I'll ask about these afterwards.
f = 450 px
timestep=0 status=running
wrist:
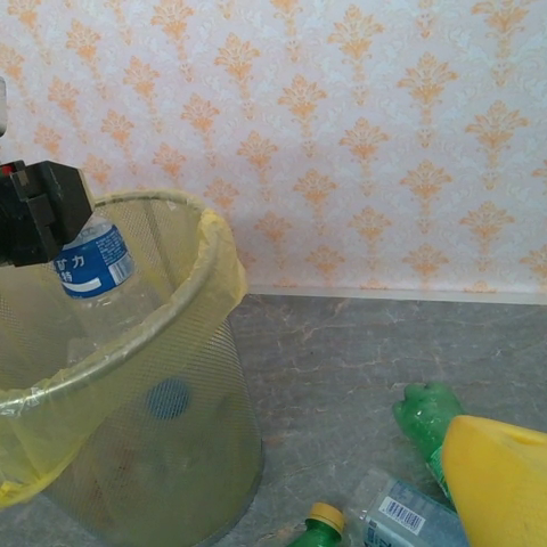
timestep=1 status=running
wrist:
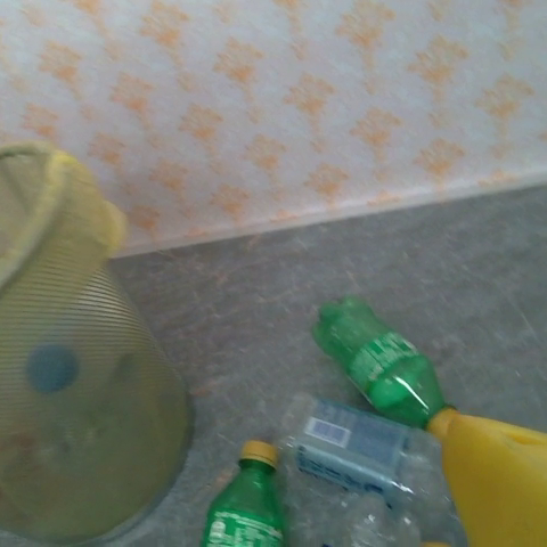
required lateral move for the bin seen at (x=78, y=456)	left
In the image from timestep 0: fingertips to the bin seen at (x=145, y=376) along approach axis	15.3cm
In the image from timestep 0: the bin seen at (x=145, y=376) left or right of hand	left
